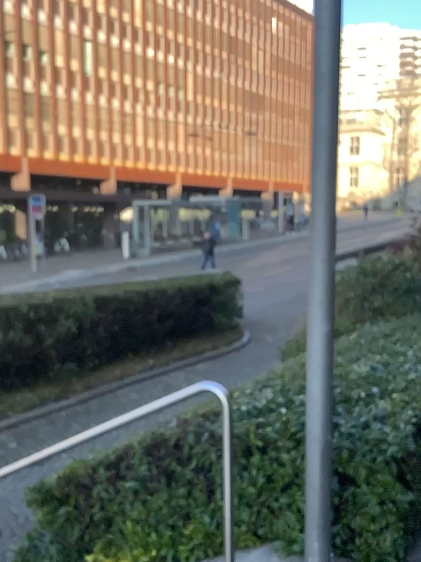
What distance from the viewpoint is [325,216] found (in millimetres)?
3252

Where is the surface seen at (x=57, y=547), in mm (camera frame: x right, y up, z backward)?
(-939, -1636, -4545)

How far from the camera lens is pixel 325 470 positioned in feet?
11.0

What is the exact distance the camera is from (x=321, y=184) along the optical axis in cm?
325

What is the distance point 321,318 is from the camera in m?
3.33

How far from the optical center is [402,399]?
422 centimetres

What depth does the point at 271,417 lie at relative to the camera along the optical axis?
12.9ft

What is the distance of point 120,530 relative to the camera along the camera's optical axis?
4.23 m

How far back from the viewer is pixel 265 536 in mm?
3742

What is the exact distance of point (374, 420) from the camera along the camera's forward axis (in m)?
4.00
